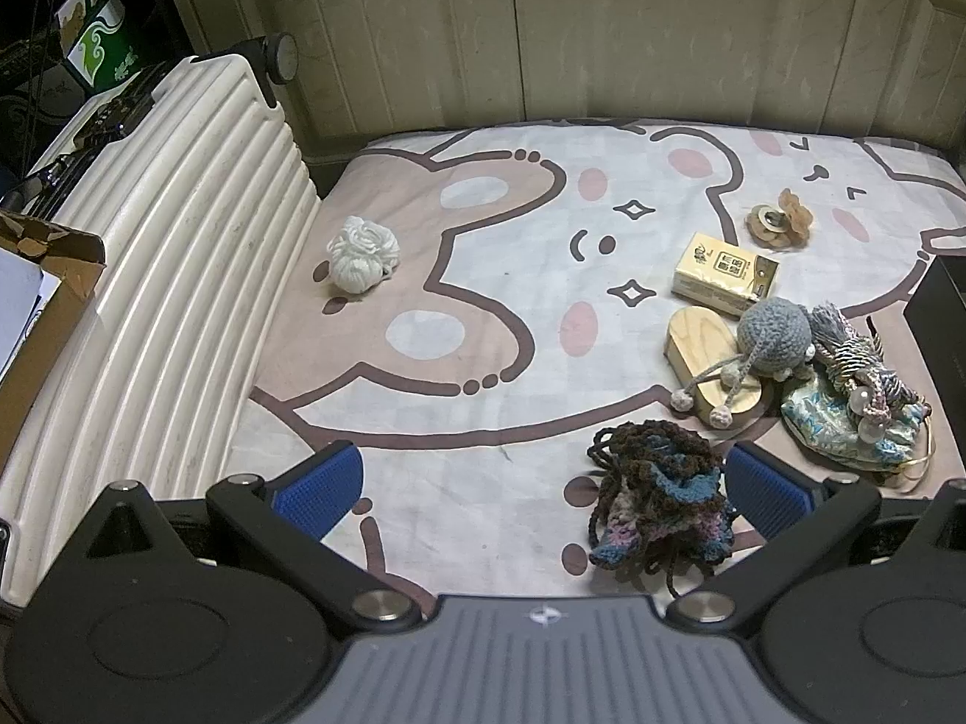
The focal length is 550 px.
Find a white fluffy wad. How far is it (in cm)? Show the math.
Position in the image: (362, 254)
Edges: (340, 287), (383, 226)
Size in pixels = sqrt((383 - 340)^2 + (287 - 226)^2) = 75 px
True size: about 6.2 cm
Distance from the camera = focal length * true size / size in pixels = 550 * 6.2 / 75 = 45.5 cm
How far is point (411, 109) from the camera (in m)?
0.58
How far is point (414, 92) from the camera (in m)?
0.56
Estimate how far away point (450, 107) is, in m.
0.57
